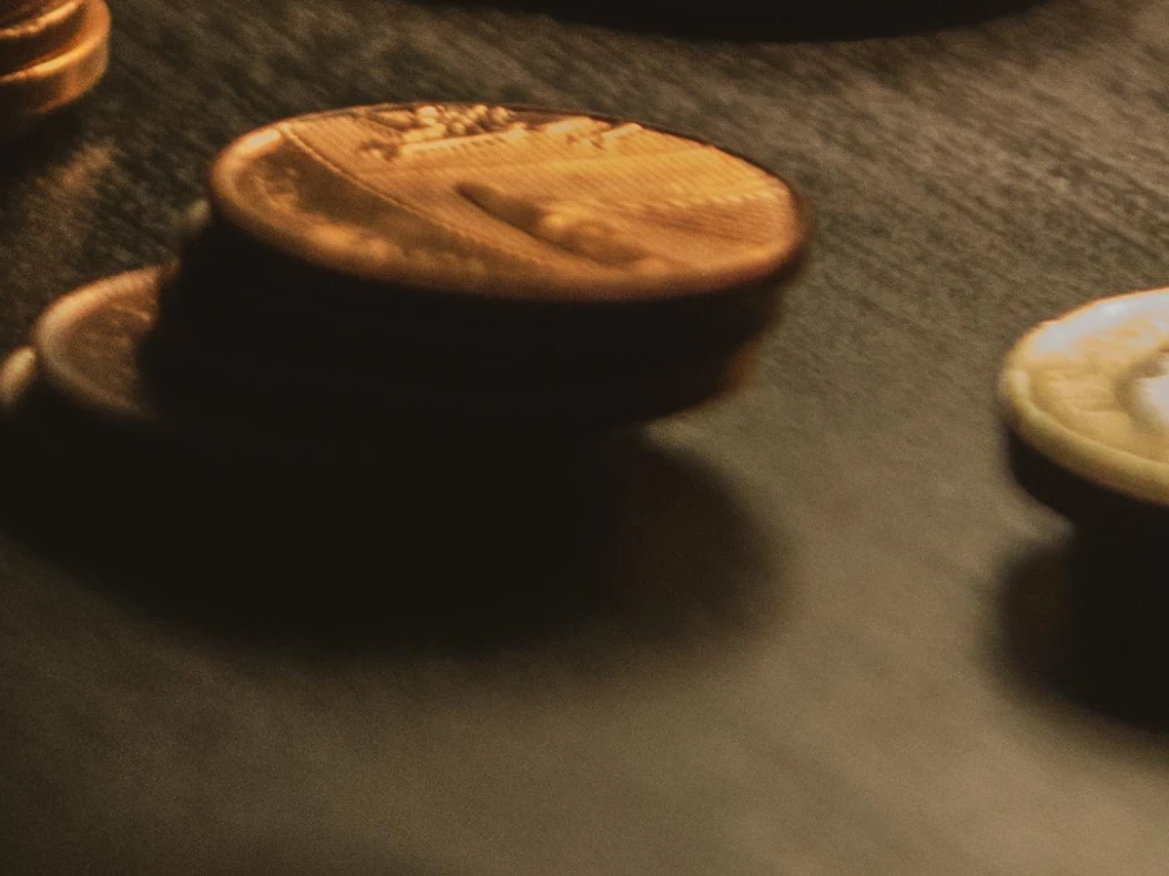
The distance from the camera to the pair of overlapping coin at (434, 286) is 0.20 meters.
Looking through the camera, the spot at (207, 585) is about 0.19 meters away.
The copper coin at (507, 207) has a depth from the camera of 0.20 meters.
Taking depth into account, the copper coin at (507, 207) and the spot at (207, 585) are 0.02 meters apart.
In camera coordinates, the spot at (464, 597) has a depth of 0.19 meters.
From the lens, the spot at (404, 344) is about 0.20 meters away.
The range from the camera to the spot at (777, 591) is 0.19 meters.
